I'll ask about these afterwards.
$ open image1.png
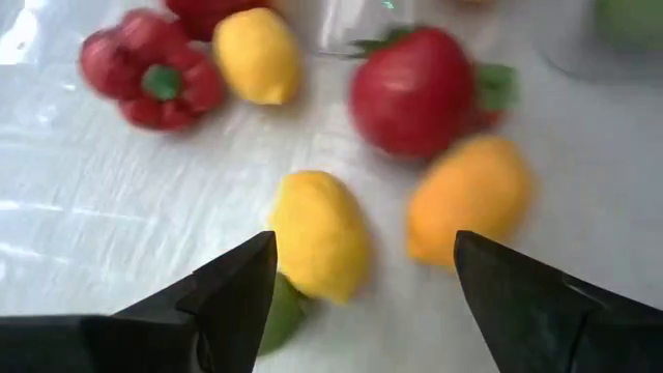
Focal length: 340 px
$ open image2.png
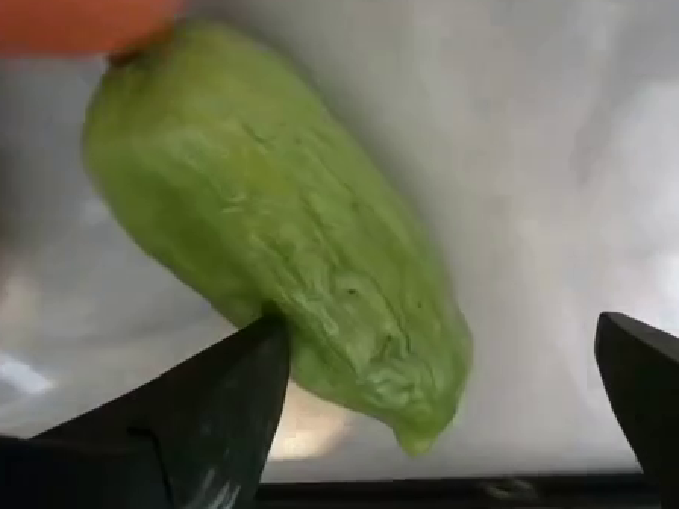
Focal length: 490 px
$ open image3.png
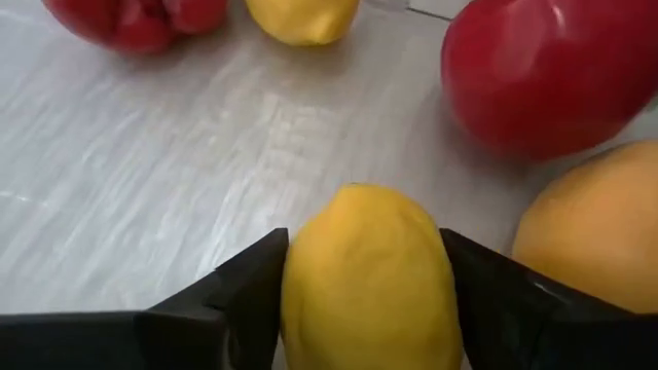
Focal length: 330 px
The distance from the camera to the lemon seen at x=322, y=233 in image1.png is 15.3 cm.
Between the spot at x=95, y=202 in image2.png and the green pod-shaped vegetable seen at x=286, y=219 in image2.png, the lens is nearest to the green pod-shaped vegetable seen at x=286, y=219 in image2.png.
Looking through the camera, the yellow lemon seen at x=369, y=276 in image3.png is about 7.6 cm away.
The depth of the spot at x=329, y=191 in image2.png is 10.2 cm.
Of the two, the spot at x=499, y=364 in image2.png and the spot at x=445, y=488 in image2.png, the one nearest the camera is the spot at x=499, y=364 in image2.png.
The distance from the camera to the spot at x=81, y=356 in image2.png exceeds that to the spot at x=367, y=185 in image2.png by 12.0 cm.
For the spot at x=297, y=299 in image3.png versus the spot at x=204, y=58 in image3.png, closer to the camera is the spot at x=297, y=299 in image3.png.
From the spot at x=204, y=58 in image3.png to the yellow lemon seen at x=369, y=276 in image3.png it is 13.2 cm.
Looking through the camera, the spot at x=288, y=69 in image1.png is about 20.2 cm away.
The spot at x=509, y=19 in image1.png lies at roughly 22.6 cm from the camera.
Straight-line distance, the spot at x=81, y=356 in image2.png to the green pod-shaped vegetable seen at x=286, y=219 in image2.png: 17.1 cm.
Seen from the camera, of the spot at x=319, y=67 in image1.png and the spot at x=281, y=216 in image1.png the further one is the spot at x=319, y=67 in image1.png.
